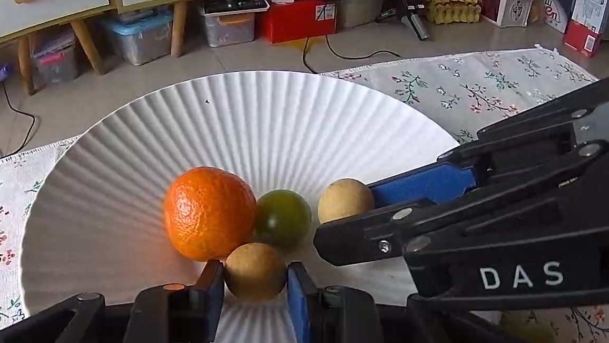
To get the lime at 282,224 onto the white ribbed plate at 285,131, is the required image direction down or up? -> up
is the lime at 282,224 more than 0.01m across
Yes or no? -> yes
